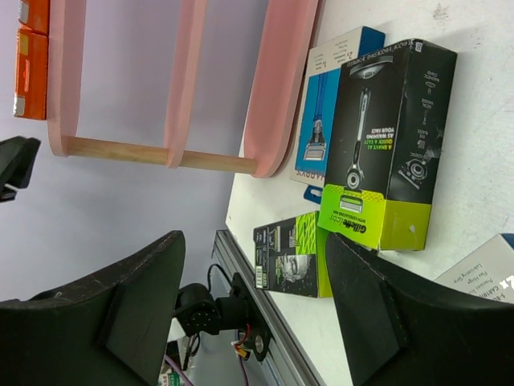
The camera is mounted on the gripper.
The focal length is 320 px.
[request] if the hand moves 20 inches straight ahead, does it still fall short of the black-and-lime pack at (393, 96)
True or false?
[reply] False.
[request] the depth at the lowest orange pack at (33, 44), in inches?
[reply] It's about 14.3 inches away.
[request] Checking alignment with the black-and-lime pack at (393, 96): does the arm go left or right?
[reply] For the black-and-lime pack at (393, 96), it's right.
[request] If I wanted my jaws lined up with the lowest orange pack at (33, 44), how far would I slide sideways, in inches?
[reply] Approximately 10.1 inches left.
